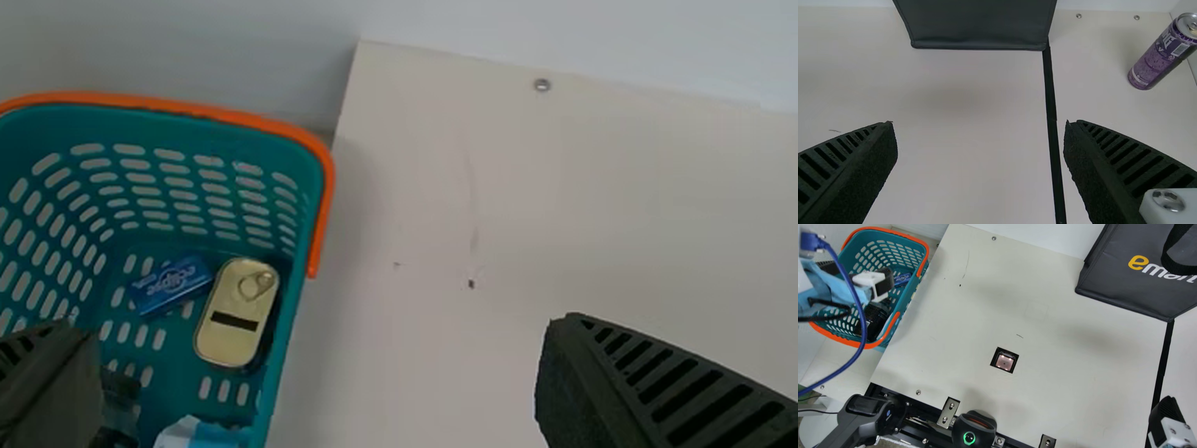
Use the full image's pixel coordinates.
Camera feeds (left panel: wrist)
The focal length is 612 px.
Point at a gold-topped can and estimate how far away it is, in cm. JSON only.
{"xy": [239, 314], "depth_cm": 54.5}
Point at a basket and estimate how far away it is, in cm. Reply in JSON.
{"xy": [271, 372], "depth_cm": 36.8}
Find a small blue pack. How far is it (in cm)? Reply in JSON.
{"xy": [174, 285], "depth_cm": 58.1}
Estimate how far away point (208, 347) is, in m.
0.53
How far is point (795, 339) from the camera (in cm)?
45.6
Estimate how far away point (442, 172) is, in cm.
50.5
